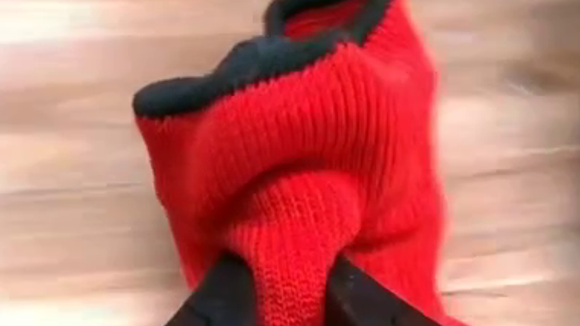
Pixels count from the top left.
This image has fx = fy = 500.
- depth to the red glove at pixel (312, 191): 88 mm
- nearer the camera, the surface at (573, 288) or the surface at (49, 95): the surface at (49, 95)
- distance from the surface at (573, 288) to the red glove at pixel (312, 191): 133 mm
